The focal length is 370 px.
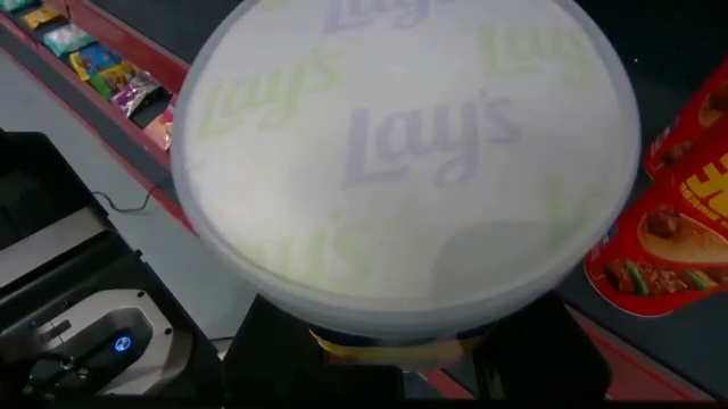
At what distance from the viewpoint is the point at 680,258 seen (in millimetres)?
188

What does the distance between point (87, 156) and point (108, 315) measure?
1385 mm

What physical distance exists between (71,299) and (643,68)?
2.237 feet

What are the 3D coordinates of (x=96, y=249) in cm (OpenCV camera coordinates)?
(-32.7, 5.6, 45.9)

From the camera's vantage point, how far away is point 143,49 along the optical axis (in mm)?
458

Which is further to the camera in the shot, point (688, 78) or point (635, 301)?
point (688, 78)

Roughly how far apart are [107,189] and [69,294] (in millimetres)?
1171

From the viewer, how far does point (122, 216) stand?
4.504ft

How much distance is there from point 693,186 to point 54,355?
542 mm

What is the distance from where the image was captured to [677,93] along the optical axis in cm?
38.1

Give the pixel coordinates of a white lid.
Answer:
[398, 148]

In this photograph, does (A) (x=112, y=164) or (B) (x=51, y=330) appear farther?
(A) (x=112, y=164)

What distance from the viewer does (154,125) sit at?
98.6cm

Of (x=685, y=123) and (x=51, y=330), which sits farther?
(x=51, y=330)

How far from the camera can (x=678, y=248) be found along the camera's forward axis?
0.611ft

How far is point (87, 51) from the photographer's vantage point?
43.52 inches

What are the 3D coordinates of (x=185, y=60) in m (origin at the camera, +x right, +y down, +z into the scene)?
(-0.205, -0.166, 0.434)

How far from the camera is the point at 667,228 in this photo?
18.7 centimetres
